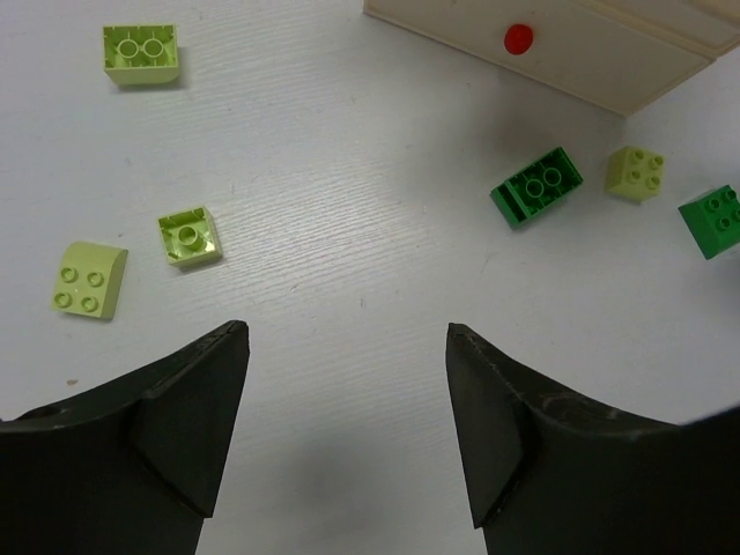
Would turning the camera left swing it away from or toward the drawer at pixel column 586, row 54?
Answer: away from
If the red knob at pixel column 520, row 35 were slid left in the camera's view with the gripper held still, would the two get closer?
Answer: yes
